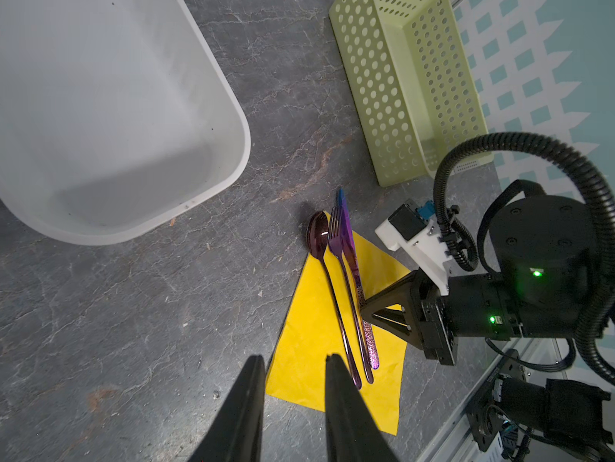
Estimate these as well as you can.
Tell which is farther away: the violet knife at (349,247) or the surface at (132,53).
violet knife at (349,247)
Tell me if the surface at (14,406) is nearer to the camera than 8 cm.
nope
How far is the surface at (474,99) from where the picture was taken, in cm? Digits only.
44.2
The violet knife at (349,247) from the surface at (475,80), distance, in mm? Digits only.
624
